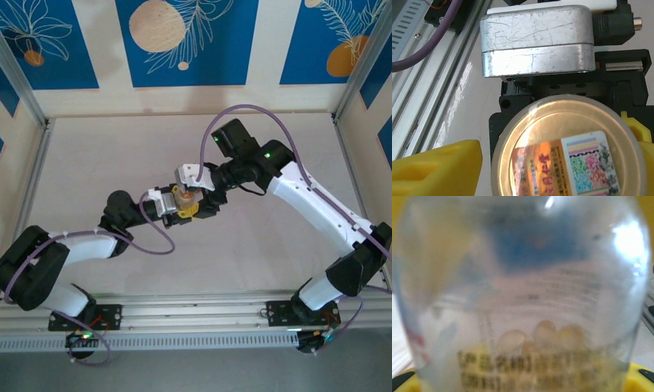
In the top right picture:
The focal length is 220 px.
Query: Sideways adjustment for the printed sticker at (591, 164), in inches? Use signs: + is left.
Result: -0.4
